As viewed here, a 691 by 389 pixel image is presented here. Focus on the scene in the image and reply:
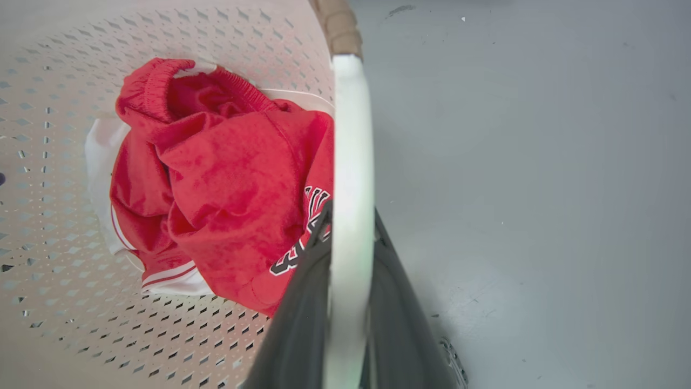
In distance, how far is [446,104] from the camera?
0.337m

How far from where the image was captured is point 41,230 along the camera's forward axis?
0.233 meters

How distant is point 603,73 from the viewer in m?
0.319

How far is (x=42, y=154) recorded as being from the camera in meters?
0.238

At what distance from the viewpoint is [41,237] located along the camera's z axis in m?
0.232
